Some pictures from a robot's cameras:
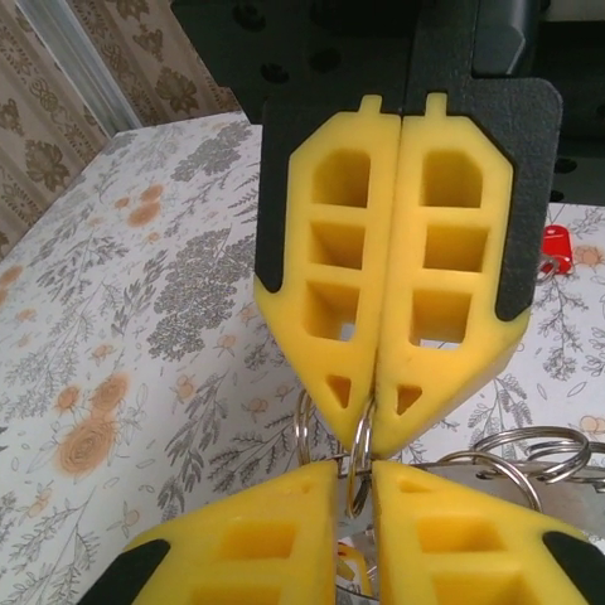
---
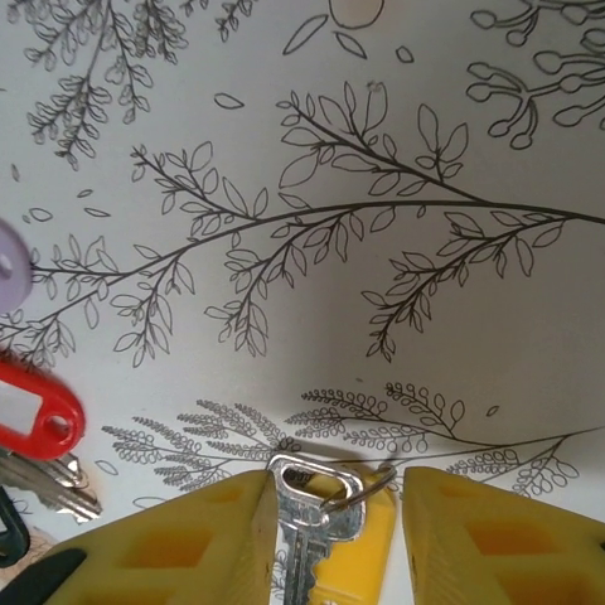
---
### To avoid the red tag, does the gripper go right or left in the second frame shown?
Right.

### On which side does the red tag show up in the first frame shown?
Right.

